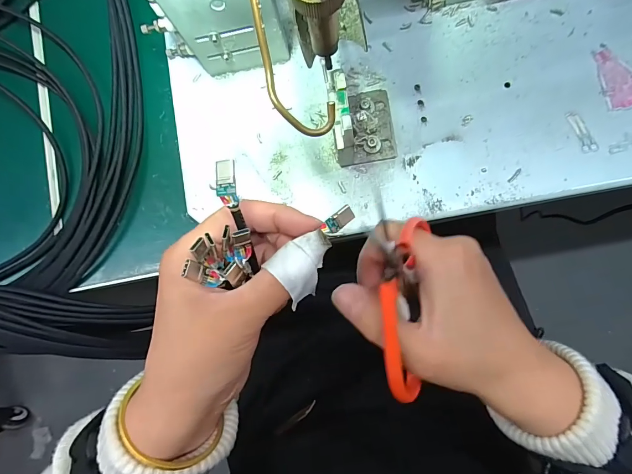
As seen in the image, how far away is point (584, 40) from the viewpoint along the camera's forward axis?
23.9cm

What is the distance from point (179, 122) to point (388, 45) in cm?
16.2

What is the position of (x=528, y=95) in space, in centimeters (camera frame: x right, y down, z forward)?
(14.5, -9.6, 24.0)

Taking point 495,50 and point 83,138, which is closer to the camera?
point 495,50

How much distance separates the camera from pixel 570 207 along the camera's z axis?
0.552 meters

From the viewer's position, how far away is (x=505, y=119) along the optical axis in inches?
9.44

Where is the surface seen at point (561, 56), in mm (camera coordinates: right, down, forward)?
(167, -122, 239)

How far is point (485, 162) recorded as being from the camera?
23.7 centimetres

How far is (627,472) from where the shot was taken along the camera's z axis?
18.4cm

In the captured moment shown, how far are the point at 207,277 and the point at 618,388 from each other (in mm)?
233

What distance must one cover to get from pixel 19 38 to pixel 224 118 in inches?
7.64

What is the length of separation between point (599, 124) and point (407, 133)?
0.407 ft

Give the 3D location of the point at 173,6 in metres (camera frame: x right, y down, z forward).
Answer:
(-0.077, -0.125, 0.193)

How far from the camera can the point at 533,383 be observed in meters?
0.181

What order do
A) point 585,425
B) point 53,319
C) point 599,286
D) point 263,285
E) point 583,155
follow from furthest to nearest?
point 599,286 > point 53,319 > point 583,155 > point 585,425 > point 263,285

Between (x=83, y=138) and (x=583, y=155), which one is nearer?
(x=583, y=155)

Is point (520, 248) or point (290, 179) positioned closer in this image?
point (290, 179)

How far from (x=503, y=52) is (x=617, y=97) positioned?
0.079 meters

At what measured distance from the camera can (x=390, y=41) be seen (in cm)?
25.3

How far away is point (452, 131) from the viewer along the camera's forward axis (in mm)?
242

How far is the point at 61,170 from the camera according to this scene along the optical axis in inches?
11.12

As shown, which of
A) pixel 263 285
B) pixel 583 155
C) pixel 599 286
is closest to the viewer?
pixel 263 285

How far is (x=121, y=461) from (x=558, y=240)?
1174 millimetres
